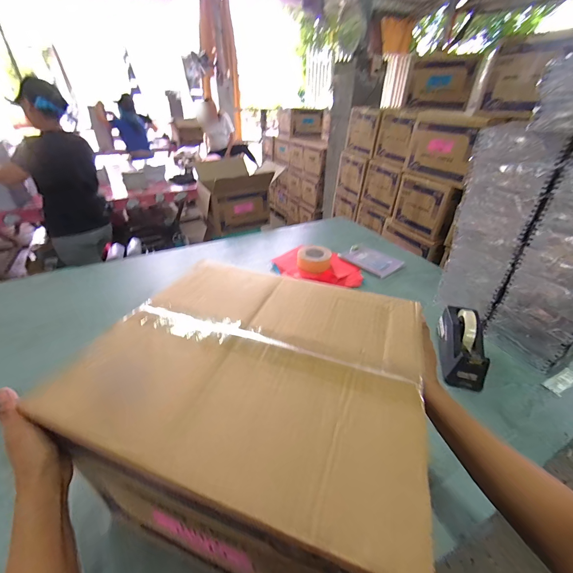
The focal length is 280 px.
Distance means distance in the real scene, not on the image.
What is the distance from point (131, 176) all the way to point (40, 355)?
73.24 inches

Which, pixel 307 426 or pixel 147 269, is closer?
pixel 307 426

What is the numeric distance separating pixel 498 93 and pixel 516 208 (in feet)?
4.105

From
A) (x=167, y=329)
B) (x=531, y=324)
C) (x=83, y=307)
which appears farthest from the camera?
(x=83, y=307)

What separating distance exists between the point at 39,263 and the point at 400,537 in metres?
2.893

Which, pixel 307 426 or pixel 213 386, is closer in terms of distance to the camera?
pixel 307 426

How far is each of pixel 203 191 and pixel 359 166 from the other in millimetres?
1249

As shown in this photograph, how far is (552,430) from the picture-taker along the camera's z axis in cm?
59.0

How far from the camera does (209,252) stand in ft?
4.533

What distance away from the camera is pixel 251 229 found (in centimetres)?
216.3

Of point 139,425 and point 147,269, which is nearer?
point 139,425

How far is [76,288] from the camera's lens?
1010mm

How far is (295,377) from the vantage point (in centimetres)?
32.2

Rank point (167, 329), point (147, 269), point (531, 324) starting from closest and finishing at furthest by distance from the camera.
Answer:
point (167, 329), point (531, 324), point (147, 269)

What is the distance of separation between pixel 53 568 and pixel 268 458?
0.711ft

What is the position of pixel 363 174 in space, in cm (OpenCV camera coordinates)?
(60.9, -88.6, 223.9)

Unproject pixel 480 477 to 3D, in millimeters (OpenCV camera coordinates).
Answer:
(244, 242, 357)

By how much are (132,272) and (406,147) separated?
1.725 m

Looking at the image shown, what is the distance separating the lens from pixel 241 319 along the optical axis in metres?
0.408

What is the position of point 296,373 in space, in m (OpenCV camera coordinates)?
(0.012, 0.100, 0.326)

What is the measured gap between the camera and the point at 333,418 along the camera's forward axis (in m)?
0.286

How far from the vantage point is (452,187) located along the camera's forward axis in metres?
1.507

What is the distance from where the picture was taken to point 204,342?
1.205 ft
